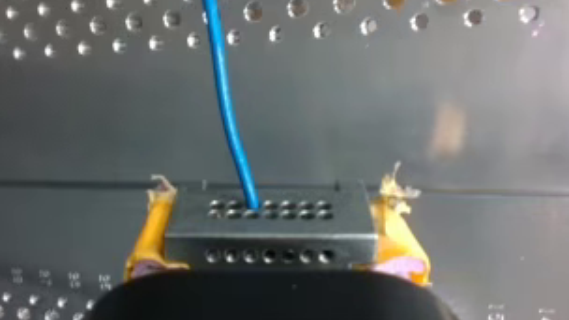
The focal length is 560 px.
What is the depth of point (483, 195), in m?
0.230
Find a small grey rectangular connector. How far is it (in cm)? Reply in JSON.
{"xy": [309, 231], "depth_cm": 11.2}
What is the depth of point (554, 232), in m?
0.225
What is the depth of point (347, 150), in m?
0.244
